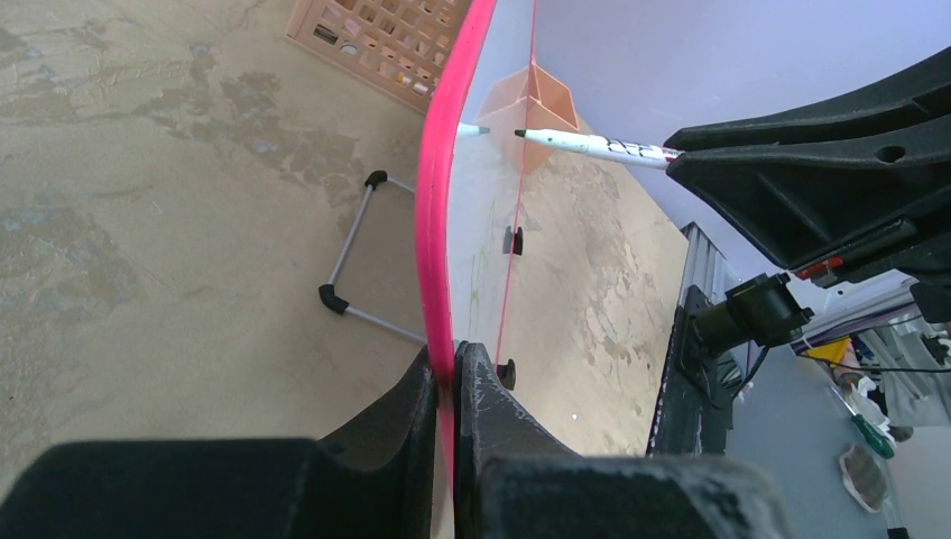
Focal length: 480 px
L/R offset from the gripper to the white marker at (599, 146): Right: 6.2 cm.
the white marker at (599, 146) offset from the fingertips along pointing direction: 11.2 cm.
